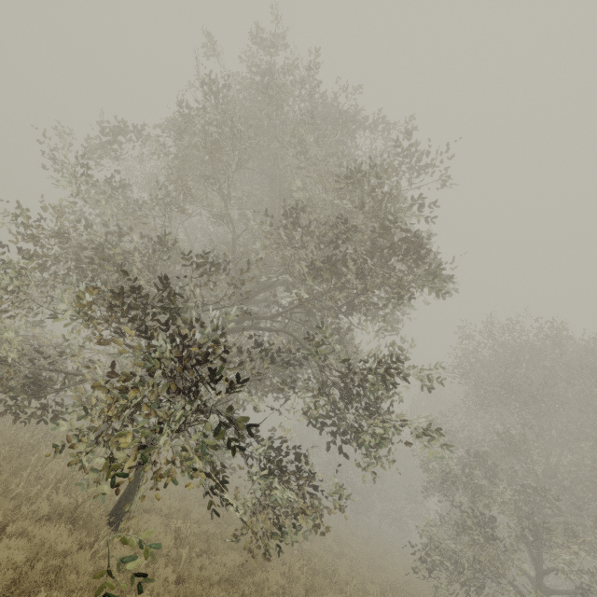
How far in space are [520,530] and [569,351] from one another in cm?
956

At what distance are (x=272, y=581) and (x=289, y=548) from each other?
5062mm

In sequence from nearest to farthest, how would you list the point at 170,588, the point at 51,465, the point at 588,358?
1. the point at 170,588
2. the point at 51,465
3. the point at 588,358

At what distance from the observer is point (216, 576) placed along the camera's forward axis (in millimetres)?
6988

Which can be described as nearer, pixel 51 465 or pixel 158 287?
pixel 158 287

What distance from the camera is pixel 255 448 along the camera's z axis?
7.12 meters

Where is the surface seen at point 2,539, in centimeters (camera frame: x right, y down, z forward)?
(-575, 468, 580)

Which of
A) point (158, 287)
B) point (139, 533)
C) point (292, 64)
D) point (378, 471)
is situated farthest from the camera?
point (378, 471)

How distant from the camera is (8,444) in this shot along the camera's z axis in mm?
9578

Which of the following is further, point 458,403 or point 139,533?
point 458,403

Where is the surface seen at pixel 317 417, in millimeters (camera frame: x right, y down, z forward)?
(414, 2576, 6465)

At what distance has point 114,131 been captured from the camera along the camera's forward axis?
32.1 ft

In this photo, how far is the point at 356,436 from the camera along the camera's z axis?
742 centimetres

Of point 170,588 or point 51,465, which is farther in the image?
point 51,465

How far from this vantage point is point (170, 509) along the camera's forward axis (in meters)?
10.6

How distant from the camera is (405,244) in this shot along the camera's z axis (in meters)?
6.54

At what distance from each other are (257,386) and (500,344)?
42.5 ft

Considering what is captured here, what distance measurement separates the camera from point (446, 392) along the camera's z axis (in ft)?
111

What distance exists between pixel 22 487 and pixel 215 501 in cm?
848

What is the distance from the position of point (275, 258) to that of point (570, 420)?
55.1ft

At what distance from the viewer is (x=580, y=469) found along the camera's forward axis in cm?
1455
